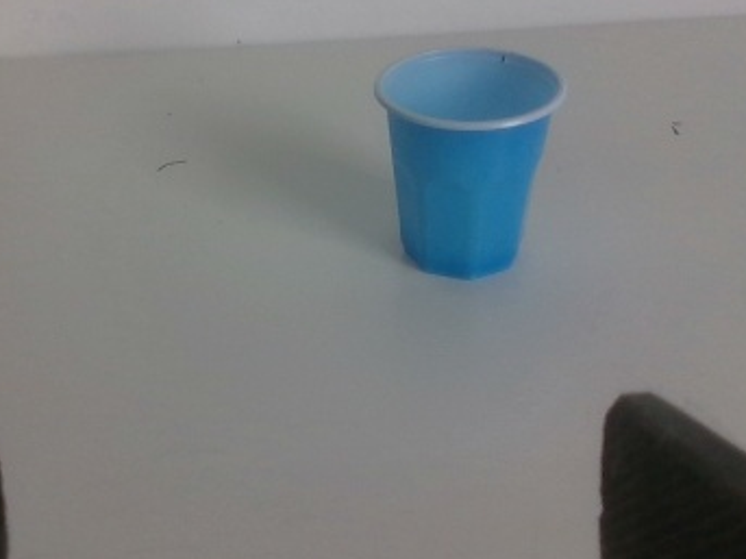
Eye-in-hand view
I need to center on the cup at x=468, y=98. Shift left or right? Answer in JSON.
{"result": "right"}
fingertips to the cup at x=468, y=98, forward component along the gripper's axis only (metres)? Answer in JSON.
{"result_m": 0.311}
